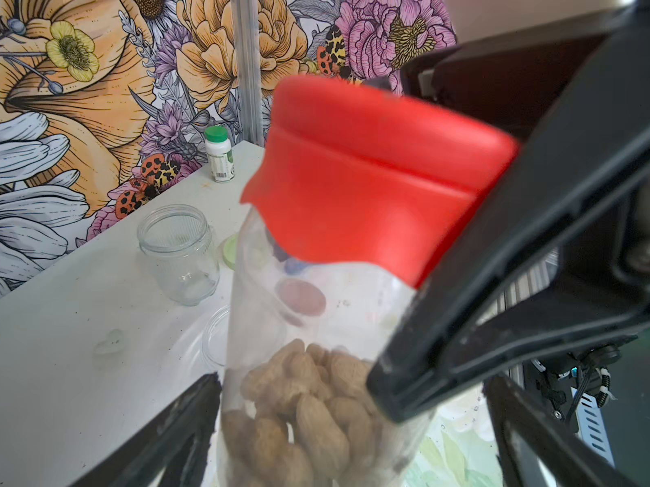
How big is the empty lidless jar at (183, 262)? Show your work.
Physical span ~ 14.3 cm
Edges: (165, 206), (197, 304)
Span in the image = sqrt((197 - 165)**2 + (304 - 206)**2) = 103 px
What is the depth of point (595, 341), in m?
0.07
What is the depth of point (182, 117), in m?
0.56
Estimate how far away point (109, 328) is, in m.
0.38
